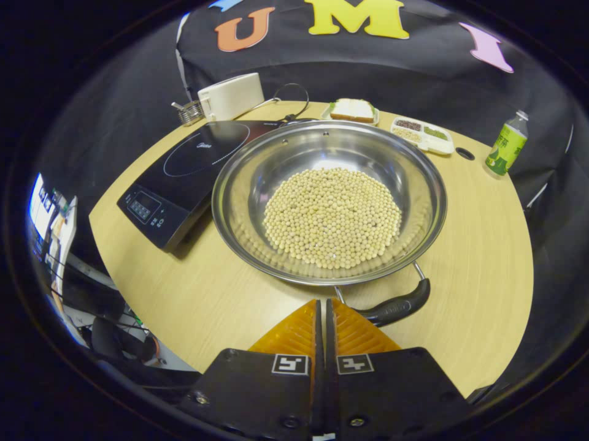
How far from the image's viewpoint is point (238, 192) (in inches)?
10.43

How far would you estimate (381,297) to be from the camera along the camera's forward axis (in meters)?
0.192

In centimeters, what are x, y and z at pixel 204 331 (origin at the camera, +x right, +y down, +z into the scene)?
(-12.1, 15.6, 19.5)

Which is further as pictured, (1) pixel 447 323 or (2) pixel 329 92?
(2) pixel 329 92

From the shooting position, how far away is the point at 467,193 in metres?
0.259

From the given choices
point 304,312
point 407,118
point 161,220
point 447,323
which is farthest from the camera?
point 407,118

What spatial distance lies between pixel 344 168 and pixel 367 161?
0.132ft

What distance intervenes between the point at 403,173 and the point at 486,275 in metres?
0.217

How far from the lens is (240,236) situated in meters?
0.217

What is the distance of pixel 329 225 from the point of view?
9.96 inches

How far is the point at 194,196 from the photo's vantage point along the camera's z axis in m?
0.268

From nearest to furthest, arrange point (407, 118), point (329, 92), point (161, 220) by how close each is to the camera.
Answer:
point (161, 220) < point (407, 118) < point (329, 92)

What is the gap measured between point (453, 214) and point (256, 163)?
0.329m

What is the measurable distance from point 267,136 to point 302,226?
0.175m

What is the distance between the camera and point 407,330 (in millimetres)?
160

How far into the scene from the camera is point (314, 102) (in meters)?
0.589

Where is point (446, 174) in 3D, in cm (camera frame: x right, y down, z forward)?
(29.6, -10.7, 29.6)

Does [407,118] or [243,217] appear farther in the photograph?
[407,118]

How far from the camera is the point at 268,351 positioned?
78 mm

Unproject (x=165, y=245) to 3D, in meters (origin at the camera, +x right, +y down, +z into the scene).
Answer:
(-0.175, 0.035, 0.222)

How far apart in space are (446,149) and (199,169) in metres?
0.521

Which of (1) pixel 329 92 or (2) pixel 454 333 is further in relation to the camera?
(1) pixel 329 92

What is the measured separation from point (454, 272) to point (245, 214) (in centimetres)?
29.4
